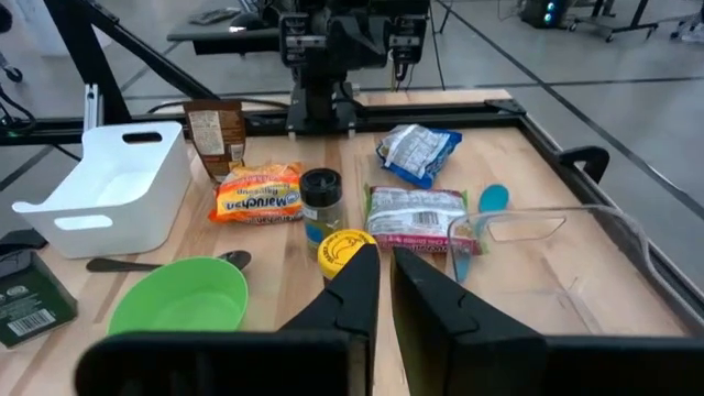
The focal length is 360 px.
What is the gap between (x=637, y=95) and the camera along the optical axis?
3.040 metres

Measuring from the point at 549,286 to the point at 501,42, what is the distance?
4.593 meters

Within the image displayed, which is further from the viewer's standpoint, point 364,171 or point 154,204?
point 364,171

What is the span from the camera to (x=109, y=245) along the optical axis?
421 millimetres

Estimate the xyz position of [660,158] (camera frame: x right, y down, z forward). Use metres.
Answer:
(1.974, -0.263, 2.274)

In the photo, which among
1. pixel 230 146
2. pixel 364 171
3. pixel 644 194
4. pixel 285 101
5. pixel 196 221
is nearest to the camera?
pixel 196 221

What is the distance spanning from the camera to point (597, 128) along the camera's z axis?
2.596 metres

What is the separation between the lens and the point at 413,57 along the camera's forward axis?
0.470 metres

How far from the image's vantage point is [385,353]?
0.333 meters

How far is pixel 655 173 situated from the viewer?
2.159 meters

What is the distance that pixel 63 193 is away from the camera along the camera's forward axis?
44.8 centimetres

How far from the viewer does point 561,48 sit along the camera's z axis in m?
4.008

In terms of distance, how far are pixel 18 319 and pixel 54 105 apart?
130.03 inches

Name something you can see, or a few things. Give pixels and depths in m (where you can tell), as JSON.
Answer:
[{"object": "blue-white packet", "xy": [417, 152], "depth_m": 0.521}, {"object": "silver snack packet", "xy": [415, 209], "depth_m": 0.425}, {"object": "orange ramen packet", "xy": [259, 195], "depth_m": 0.470}, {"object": "yellow-lidded jar", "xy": [347, 252]}]

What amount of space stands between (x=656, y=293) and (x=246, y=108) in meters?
0.726

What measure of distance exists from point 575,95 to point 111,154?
3486 mm

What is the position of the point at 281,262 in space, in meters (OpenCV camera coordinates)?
(-0.085, 0.074, 0.423)

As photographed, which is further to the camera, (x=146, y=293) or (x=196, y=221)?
(x=196, y=221)
